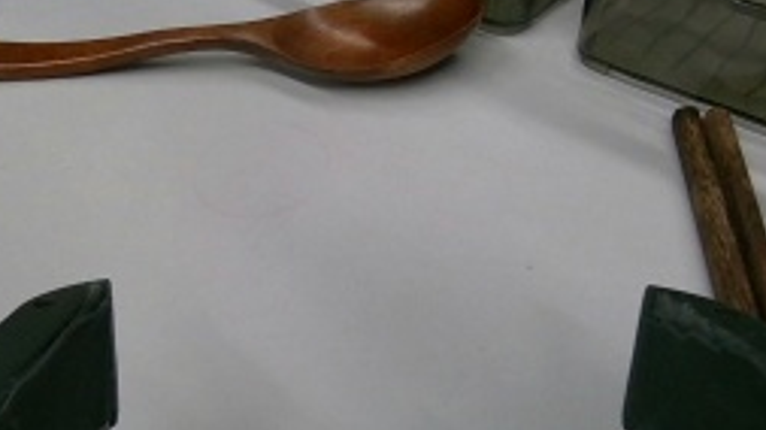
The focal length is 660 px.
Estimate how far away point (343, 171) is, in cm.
18.2
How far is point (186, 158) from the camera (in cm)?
19.3
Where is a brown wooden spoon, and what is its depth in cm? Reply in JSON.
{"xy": [373, 37], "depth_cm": 19.6}
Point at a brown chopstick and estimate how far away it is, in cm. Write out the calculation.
Pixel: (746, 274)
Edge pixels: (699, 234), (760, 216)
Size in pixels = √((760 − 699)² + (234 − 216)²) = 64 px
Real size ≈ 1.4 cm
Distance = focal length × real size / size in pixels = 660 × 1.4 / 64 = 14.4 cm
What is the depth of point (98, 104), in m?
0.216
